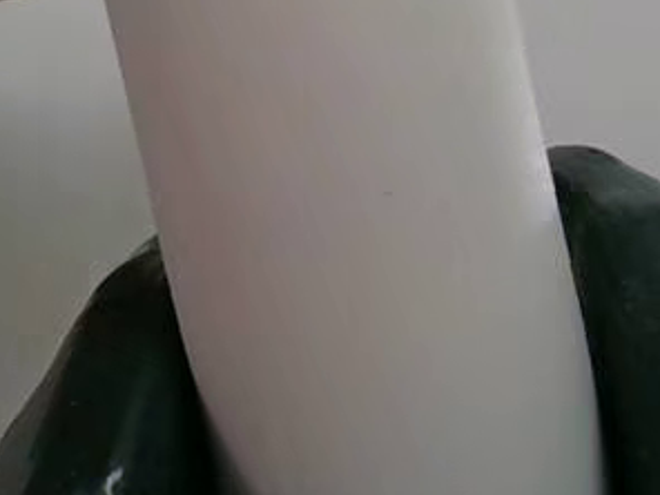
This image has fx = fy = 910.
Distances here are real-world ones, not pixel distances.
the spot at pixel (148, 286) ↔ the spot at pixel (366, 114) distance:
2.3 cm
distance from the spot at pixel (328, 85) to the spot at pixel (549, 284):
2.2 cm
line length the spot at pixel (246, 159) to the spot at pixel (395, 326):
1.6 cm
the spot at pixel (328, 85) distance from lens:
6.3 cm
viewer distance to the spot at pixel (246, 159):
6.4 cm
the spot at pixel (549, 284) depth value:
6.8 cm
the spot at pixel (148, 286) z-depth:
7.3 cm
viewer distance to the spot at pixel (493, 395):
6.5 cm
